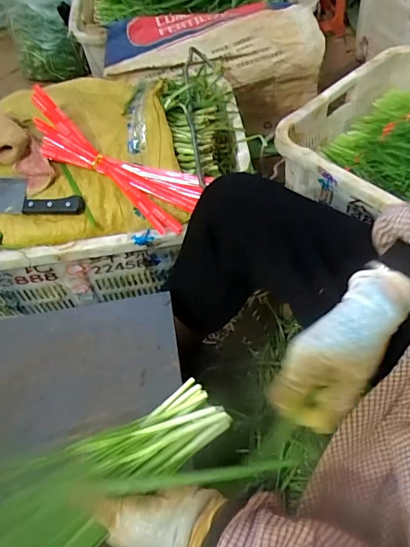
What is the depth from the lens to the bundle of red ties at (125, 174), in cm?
68.6
